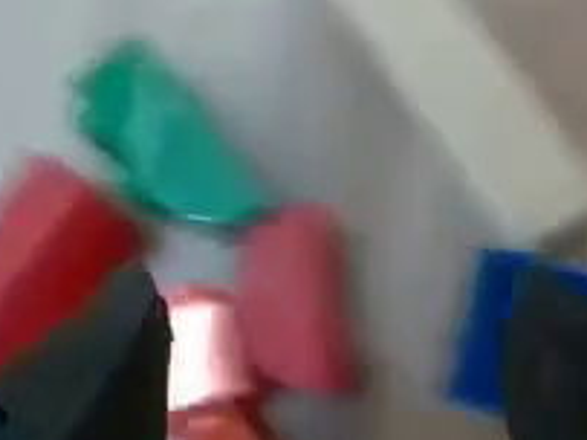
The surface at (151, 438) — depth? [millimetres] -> 91
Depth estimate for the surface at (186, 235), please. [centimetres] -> 22.1
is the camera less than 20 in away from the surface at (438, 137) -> yes
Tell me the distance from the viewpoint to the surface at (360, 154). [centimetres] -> 22.1
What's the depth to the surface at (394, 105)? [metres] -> 0.222
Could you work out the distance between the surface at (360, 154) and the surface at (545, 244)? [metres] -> 0.047
